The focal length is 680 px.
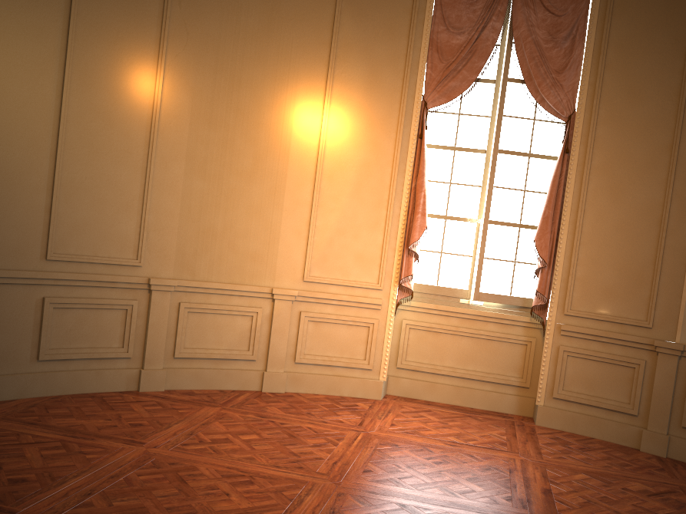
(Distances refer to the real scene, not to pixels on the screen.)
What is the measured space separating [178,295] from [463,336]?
251cm

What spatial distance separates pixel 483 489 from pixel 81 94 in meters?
3.77

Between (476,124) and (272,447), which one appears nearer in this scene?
(272,447)

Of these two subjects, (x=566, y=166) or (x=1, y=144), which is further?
(x=566, y=166)

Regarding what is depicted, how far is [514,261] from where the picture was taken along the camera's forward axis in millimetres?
5944

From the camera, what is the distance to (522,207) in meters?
5.93

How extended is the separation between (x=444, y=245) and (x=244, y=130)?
2011 millimetres

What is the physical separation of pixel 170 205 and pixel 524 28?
10.8 ft

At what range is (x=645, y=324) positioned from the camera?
5.28 metres

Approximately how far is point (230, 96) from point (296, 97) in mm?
545

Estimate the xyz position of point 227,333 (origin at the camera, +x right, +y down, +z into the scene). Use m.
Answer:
(-0.96, 0.64, 5.69)

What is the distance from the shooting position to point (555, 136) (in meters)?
5.91

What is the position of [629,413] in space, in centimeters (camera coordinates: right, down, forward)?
(229, 125, 530)

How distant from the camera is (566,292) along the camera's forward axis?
5.63 metres

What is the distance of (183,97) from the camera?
5383 mm

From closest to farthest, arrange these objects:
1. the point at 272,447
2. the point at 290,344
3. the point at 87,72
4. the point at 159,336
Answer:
the point at 272,447 < the point at 87,72 < the point at 159,336 < the point at 290,344

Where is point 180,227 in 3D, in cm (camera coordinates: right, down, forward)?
(-127, -23, 545)

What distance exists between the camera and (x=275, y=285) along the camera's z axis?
580cm

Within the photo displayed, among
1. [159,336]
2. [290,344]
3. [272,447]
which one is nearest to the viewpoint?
[272,447]

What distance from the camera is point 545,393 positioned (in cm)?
567

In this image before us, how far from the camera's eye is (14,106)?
4.58m

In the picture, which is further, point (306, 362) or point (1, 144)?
point (306, 362)

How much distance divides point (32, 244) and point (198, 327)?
4.63 feet
